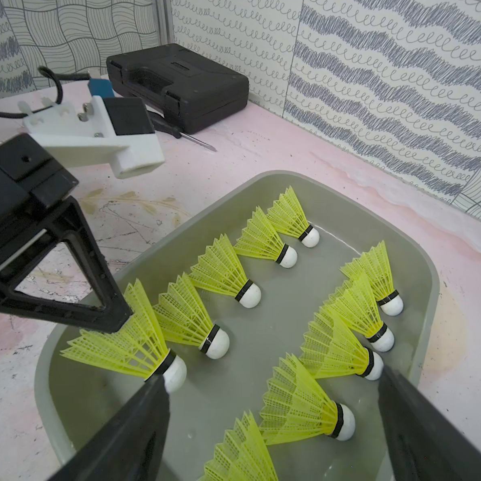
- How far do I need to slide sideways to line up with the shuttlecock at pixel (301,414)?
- Roughly 0.8 inches right.
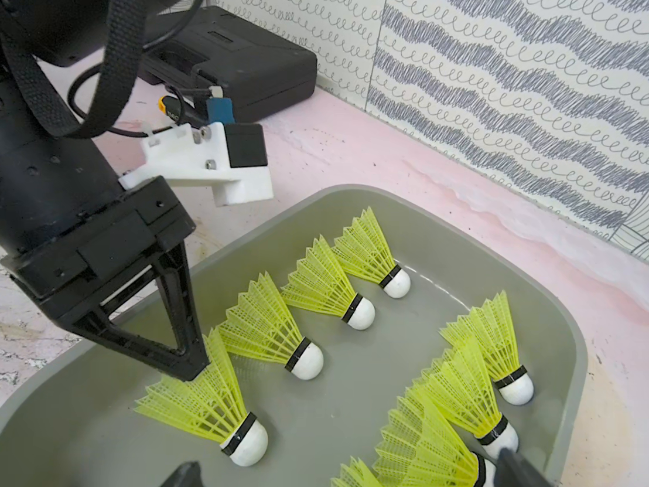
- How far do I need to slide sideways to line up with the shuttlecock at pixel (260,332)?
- Roughly 2.5 inches left.
